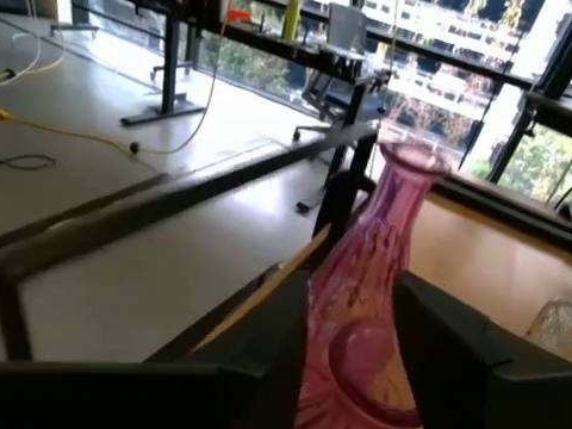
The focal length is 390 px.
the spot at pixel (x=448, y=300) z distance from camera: 8.2 centimetres
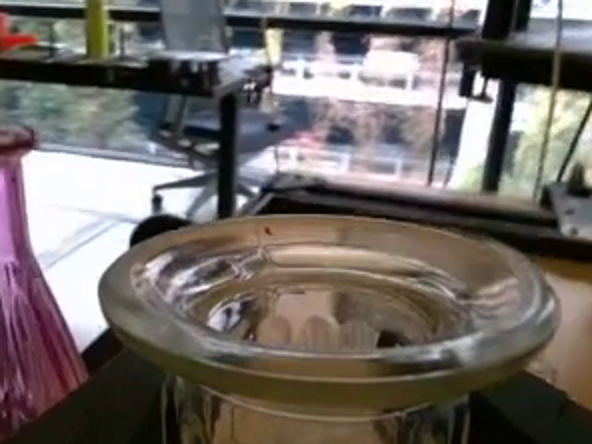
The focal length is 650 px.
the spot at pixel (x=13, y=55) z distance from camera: 197.5 centimetres
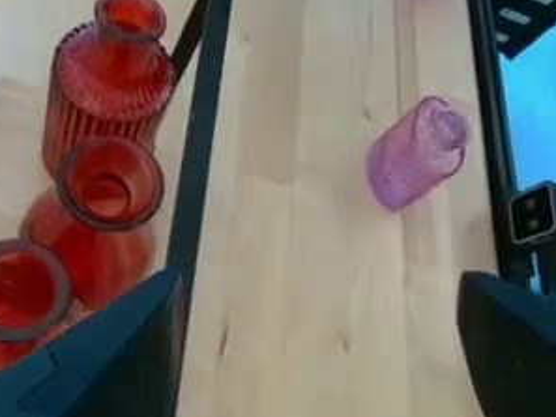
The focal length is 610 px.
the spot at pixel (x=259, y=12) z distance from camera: 51.3 centimetres
